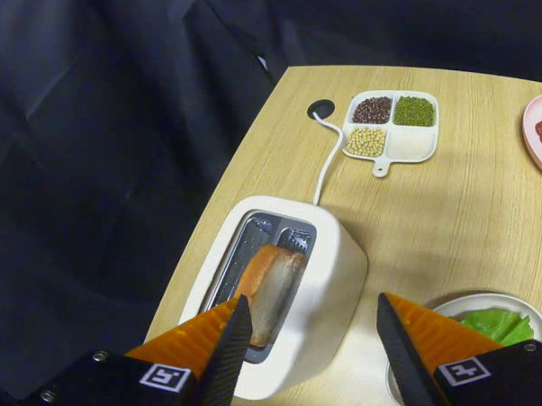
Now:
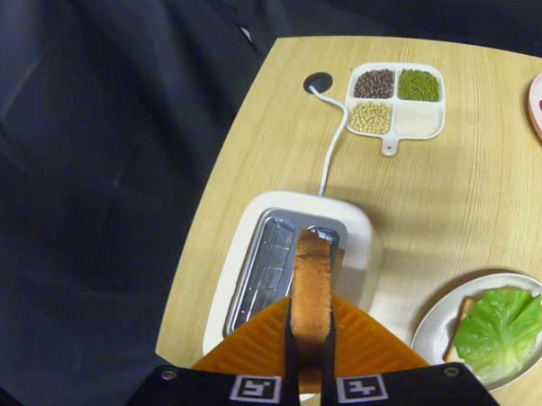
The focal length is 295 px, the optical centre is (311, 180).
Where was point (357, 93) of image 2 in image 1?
[356, 119]
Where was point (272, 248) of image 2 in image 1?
[251, 248]
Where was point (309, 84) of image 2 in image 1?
[312, 110]
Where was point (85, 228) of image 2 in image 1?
[91, 232]
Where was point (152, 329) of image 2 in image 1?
[141, 334]
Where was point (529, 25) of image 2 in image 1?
[528, 51]
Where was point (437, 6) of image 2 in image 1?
[439, 36]
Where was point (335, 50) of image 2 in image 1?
[340, 79]
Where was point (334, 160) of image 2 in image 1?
[328, 181]
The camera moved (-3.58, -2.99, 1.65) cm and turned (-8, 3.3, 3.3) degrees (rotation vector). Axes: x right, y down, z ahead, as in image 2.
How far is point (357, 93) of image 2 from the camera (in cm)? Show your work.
In image 1: (356, 119)
Lens distortion: too large to triangulate
Depth ≈ 47.0 cm
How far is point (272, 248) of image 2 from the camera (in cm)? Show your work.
In image 1: (251, 248)
Lens distortion: too large to triangulate
Depth ≈ 25.4 cm
